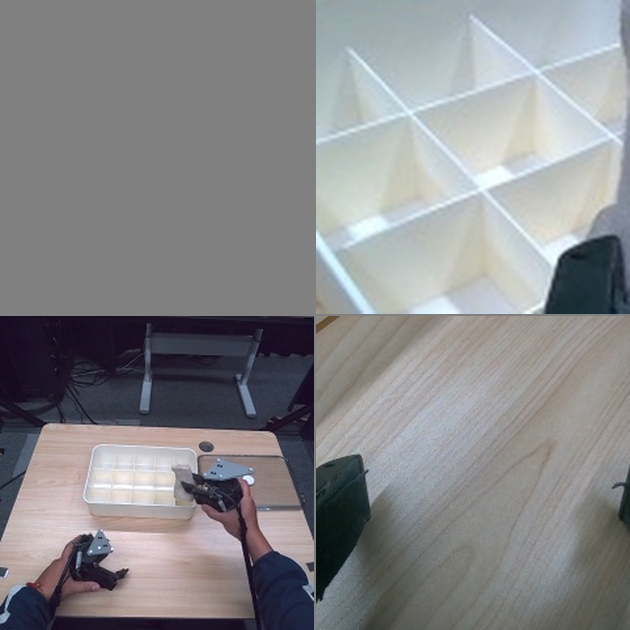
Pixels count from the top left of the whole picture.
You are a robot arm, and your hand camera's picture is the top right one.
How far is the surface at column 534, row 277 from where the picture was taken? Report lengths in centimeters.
The estimated depth of the surface at column 534, row 277 from the camera is 25.1 centimeters.

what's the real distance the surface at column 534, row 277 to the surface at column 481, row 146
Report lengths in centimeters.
As the crow flies, the surface at column 534, row 277 to the surface at column 481, row 146 is 9.5 centimeters.

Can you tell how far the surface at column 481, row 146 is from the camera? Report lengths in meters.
The surface at column 481, row 146 lies at roughly 0.331 meters from the camera.

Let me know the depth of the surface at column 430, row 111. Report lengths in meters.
Measured from the camera, the surface at column 430, row 111 is 0.308 meters away.

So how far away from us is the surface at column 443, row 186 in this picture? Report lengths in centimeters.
From the viewpoint of this photo, the surface at column 443, row 186 is 29.8 centimeters away.

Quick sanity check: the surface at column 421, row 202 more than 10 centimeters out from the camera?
Yes.

